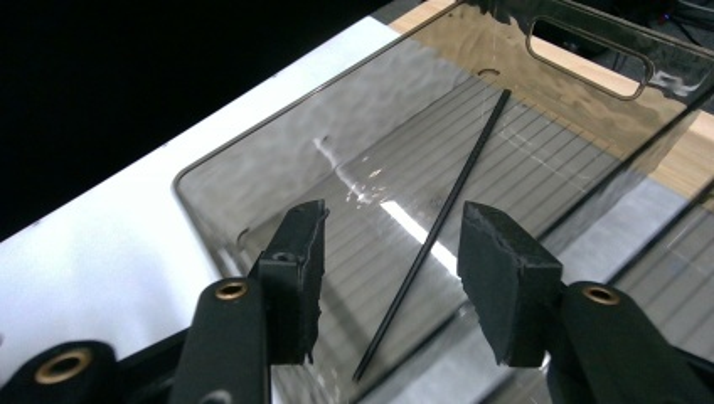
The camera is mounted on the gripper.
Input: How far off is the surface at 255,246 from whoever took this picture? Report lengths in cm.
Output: It's 26 centimeters away.
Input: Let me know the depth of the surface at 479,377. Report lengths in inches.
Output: About 8 inches from the camera.
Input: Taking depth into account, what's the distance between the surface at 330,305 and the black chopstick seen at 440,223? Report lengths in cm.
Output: About 9 centimeters.
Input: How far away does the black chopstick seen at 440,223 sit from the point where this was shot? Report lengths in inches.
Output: I'd estimate 10 inches.
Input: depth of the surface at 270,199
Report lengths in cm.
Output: 27 centimeters, roughly.
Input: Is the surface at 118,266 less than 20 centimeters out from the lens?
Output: no
